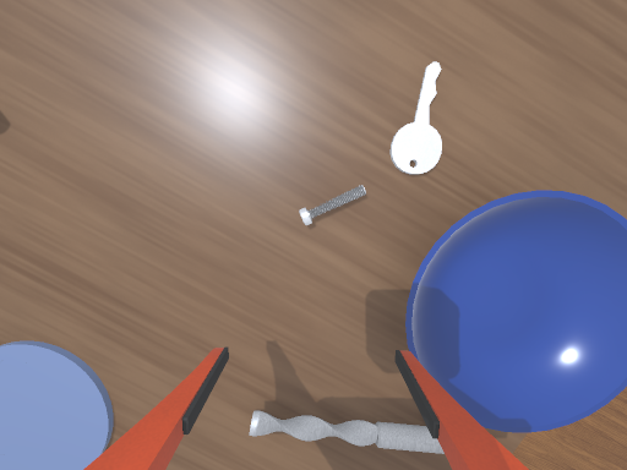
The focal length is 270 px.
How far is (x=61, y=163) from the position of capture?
5.69 inches

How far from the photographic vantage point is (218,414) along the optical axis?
162 millimetres

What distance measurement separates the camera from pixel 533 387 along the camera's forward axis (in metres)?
0.144

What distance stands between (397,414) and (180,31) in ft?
0.803

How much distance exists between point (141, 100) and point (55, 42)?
0.167ft

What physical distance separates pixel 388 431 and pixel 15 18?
0.296 meters

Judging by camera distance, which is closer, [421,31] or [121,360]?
[421,31]

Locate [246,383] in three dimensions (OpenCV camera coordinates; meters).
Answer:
(-0.040, 0.089, 0.160)

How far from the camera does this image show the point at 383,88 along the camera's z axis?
139mm

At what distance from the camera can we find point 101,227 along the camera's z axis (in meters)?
0.149

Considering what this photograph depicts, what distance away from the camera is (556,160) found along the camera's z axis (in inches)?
5.62

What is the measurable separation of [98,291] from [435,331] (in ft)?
0.629

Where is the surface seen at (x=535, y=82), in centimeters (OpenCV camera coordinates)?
(11.5, -7.9, 13.8)

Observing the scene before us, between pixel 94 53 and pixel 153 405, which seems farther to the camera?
pixel 153 405

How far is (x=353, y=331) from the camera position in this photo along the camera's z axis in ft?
0.509

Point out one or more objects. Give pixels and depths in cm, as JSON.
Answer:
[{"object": "coaster", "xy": [50, 409], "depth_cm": 15.8}, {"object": "bowl", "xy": [525, 310], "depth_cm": 14.9}, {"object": "bolt", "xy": [331, 203], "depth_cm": 13.9}, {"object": "key", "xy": [419, 132], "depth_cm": 13.9}]

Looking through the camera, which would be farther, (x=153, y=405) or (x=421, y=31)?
(x=153, y=405)

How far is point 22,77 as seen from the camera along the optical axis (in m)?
0.139
